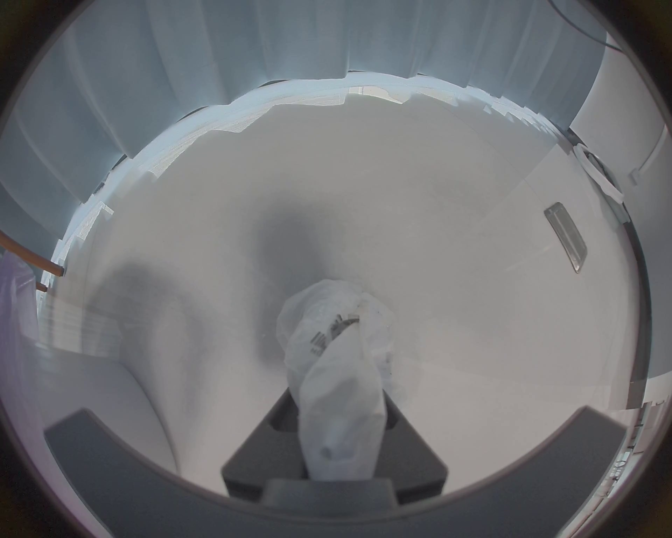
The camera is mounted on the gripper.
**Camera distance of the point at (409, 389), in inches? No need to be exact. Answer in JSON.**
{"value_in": 5}

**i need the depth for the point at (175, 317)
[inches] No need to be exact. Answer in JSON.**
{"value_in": 5}

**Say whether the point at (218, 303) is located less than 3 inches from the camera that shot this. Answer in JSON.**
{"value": false}

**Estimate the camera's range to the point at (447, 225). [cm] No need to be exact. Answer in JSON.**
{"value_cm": 17}

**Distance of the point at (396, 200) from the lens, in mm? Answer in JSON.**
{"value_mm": 180}

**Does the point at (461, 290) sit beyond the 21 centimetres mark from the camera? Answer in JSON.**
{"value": false}

